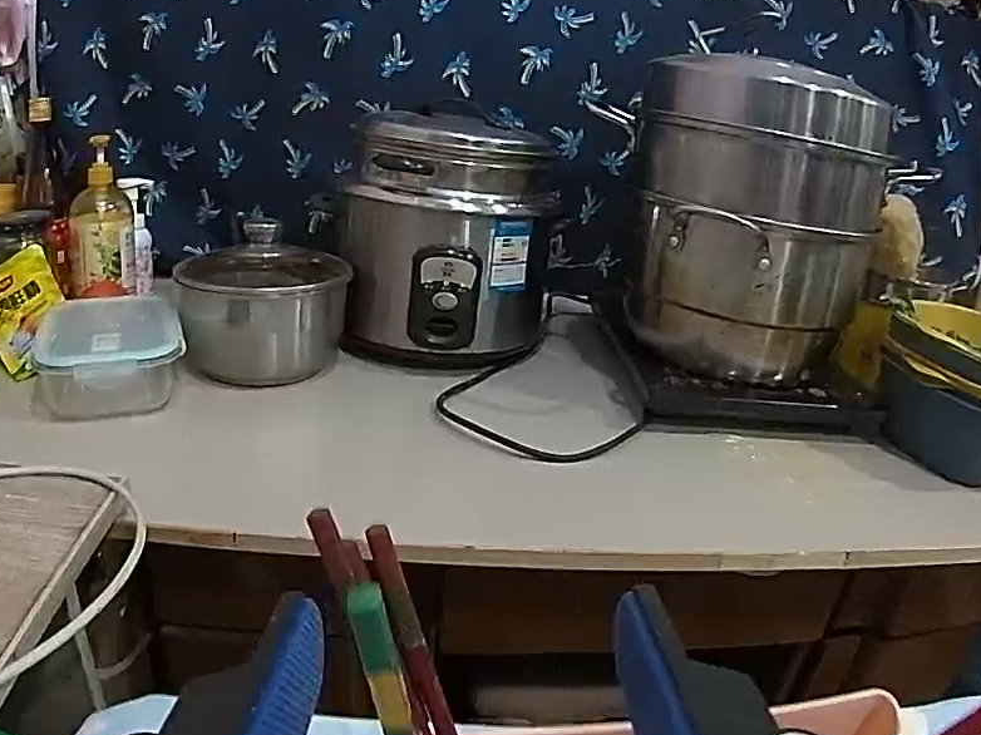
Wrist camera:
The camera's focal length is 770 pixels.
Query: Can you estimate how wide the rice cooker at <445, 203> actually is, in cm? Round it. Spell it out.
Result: Twenty-three centimetres
